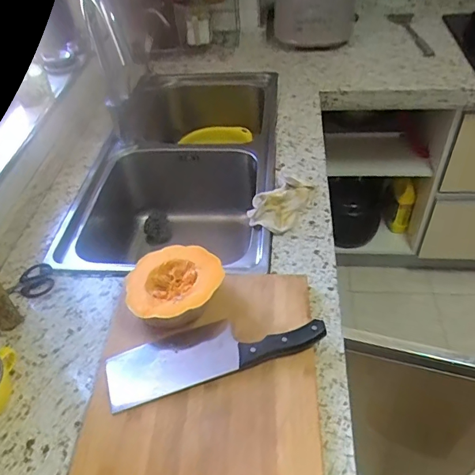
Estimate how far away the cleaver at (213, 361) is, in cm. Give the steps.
Opposite edges: (108, 391), (321, 320)
Actual size ≈ 30.8 cm
Apparent size = √((321 - 108)² + (391 - 320)²) = 225 px
Focal length ≈ 440 px
Distance = focal length · actual size / apparent size = 440 · 30.8 / 225 = 60.2 cm
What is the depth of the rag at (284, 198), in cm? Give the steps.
Opposite edges: (281, 169), (252, 226)
Actual size ≈ 12.3 cm
Apparent size = √((281 - 252)² + (226 - 169)²) = 64 px
Distance = focal length · actual size / apparent size = 440 · 12.3 / 64 = 84.6 cm
